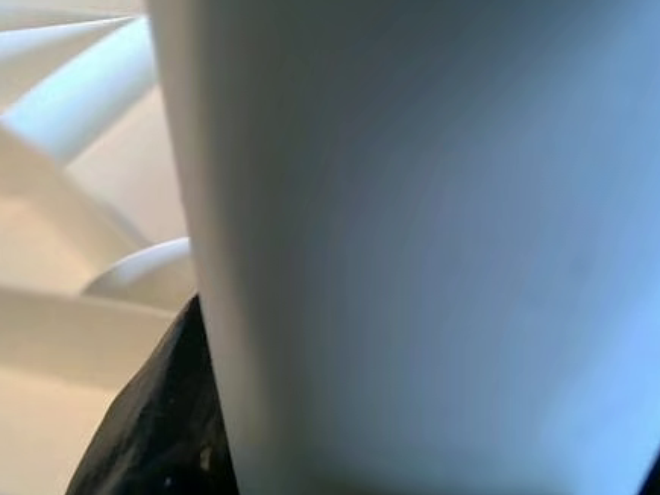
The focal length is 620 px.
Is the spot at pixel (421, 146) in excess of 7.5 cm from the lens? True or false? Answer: False
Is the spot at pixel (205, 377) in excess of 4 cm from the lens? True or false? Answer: True
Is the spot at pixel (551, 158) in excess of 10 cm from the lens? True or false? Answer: False
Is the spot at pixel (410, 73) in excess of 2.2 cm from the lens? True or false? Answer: True
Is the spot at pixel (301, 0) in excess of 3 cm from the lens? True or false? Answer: True
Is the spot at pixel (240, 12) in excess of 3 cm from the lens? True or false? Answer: True
